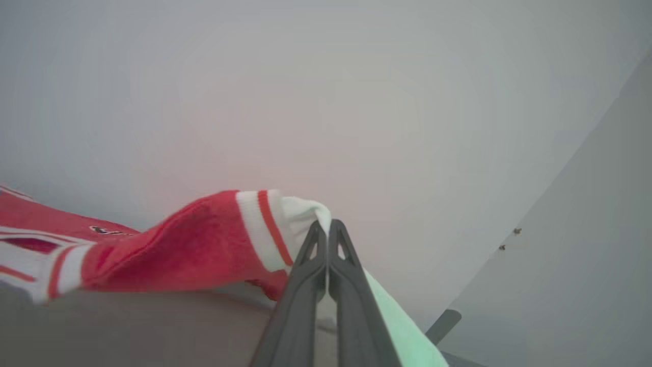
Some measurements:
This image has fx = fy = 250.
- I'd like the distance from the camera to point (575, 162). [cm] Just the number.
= 26.7
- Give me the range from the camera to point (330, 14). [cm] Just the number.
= 25.9
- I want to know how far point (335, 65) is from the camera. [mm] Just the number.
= 281
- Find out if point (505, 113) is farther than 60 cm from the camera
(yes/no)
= No.
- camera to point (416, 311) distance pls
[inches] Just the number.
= 16.6
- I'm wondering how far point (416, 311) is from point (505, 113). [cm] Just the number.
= 32.2
